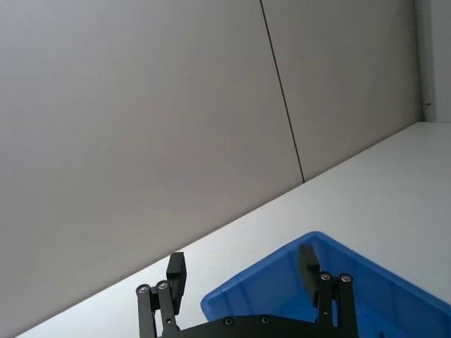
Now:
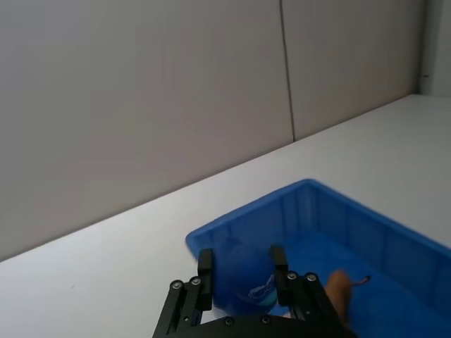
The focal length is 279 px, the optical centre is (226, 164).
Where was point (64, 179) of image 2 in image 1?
[89, 242]
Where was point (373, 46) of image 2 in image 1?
[370, 84]
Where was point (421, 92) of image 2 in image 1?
[426, 119]
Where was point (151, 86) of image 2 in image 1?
[163, 149]
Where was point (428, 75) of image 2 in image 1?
[430, 103]
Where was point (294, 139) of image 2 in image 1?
[303, 180]
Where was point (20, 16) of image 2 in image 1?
[48, 107]
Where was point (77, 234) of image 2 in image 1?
[103, 294]
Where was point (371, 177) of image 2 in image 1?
[381, 218]
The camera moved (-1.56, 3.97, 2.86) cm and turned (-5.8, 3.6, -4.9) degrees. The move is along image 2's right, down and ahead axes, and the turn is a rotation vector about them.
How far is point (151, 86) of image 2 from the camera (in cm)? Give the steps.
Match in image 1: (163, 149)
Lens distortion: small
With the camera's turn undone = (163, 149) rotated by (5.8, -3.6, 4.9) degrees = (146, 114)
Disparity in y = 114 - 86 = 28 px
Pixels from centre = 114 - 164 = -50 px
Depth = (focal length * move down - pixels from centre * move ahead) / disparity = (279 * 3.97 - (-50) * 2.86) / 28 = (1107.63 - (-143)) / 28 = 1250.63 / 28 = 44.7 cm
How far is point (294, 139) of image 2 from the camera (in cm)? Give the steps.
Match in image 1: (303, 180)
Lens distortion: small
With the camera's turn undone = (303, 180) rotated by (5.8, -3.6, 4.9) degrees = (284, 157)
Disparity in y = 157 - 139 = 18 px
Pixels from centre = 157 - 164 = -7 px
Depth = (focal length * move down - pixels from centre * move ahead) / disparity = (279 * 3.97 - (-7) * 2.86) / 18 = (1107.63 - (-20.02)) / 18 = 1127.65 / 18 = 62.6 cm
